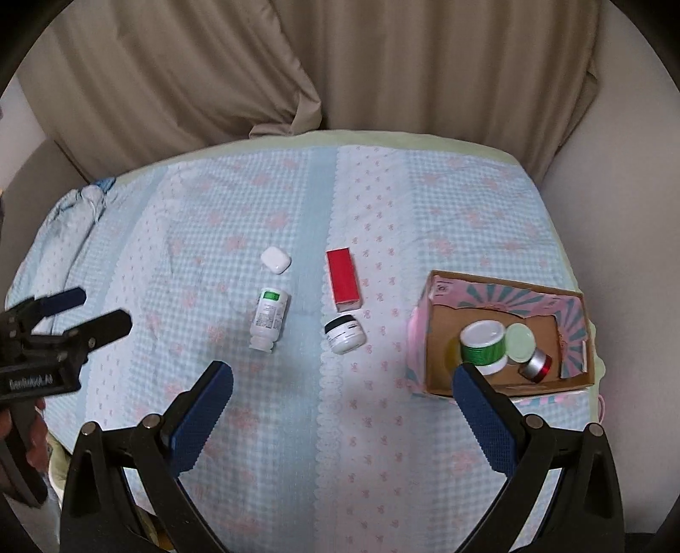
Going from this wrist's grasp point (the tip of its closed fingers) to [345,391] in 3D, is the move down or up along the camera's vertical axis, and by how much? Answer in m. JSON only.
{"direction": "down", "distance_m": 0.126}

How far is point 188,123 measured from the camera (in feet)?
2.236

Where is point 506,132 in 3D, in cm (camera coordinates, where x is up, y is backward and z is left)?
(52.4, -60.9, -55.0)

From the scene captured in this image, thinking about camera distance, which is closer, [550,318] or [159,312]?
[550,318]

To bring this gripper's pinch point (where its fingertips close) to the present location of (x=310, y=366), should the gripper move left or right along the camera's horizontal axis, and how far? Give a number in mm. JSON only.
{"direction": "left", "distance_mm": 49}

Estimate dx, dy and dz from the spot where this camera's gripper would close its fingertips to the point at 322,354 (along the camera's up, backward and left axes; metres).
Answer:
(-0.071, -0.298, 0.029)

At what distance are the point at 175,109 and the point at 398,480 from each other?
3.844 ft

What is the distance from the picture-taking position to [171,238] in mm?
559

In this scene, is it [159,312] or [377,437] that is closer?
[377,437]

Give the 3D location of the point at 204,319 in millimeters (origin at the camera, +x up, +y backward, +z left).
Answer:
(-56, -462, 265)

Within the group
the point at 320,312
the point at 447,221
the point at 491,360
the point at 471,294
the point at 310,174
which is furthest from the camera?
the point at 310,174

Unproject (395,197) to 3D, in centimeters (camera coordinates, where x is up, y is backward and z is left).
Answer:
(21.4, -56.1, -12.8)

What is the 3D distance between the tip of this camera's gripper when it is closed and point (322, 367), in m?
0.304

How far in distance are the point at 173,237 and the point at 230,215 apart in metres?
0.171

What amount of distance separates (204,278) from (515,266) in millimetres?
665

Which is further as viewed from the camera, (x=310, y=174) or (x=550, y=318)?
(x=310, y=174)

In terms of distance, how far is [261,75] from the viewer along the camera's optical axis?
0.521 meters

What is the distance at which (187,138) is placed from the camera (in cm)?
72.9

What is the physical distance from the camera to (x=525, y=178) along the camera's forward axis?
0.578 metres

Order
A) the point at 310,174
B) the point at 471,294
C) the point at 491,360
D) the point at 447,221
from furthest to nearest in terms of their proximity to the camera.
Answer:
the point at 310,174
the point at 447,221
the point at 471,294
the point at 491,360

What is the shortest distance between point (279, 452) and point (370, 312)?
28.9 centimetres

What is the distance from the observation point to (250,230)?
54.7 centimetres

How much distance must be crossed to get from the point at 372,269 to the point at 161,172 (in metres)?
0.831

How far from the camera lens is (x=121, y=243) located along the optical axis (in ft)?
1.888

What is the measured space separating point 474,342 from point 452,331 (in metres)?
0.086

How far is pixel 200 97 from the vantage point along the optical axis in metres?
0.591

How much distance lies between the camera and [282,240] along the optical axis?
0.530 meters
